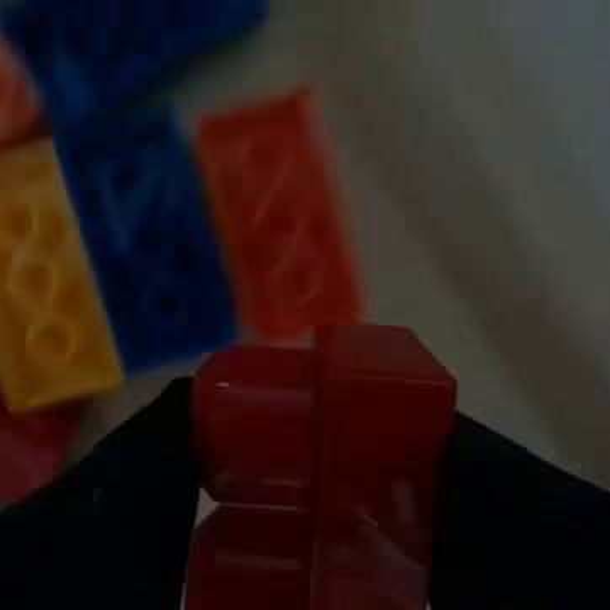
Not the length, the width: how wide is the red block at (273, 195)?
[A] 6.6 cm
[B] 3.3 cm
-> [B]
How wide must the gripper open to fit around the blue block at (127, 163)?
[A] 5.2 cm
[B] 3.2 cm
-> [B]
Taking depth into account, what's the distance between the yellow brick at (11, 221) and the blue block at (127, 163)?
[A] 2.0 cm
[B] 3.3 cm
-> [B]
